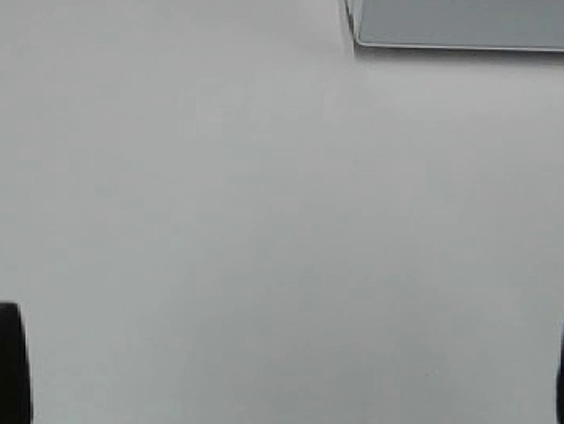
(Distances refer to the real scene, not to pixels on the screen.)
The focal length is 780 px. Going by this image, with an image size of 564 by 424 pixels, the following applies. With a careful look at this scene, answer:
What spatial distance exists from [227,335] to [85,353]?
0.065 m

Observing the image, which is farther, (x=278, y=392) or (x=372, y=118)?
(x=372, y=118)

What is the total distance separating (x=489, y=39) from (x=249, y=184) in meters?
0.182

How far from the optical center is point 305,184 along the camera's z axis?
1.459 ft

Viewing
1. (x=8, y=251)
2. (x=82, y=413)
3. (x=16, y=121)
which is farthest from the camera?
(x=16, y=121)

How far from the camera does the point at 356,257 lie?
0.415 meters

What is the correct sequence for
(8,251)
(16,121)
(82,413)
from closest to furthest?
1. (82,413)
2. (8,251)
3. (16,121)

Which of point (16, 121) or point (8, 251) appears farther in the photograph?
point (16, 121)

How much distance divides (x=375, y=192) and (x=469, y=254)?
6.2 cm

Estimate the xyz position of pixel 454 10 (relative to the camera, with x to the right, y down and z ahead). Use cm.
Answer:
(10.5, -12.2, 46.8)

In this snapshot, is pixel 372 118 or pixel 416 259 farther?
pixel 372 118

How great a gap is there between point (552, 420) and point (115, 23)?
1.515 feet

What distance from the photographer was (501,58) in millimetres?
510

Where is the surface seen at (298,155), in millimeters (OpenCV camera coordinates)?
(10, -33, 458)

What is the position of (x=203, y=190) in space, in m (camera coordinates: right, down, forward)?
(-0.044, -0.012, 0.437)

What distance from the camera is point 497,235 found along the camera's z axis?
0.430 m

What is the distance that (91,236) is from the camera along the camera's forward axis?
0.413 m

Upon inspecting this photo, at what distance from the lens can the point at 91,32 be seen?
0.517m

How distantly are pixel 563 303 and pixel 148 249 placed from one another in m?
0.213

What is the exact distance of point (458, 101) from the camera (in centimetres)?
48.3

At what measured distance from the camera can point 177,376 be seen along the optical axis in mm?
367

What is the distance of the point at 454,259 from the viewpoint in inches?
16.44

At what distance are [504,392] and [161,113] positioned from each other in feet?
0.813
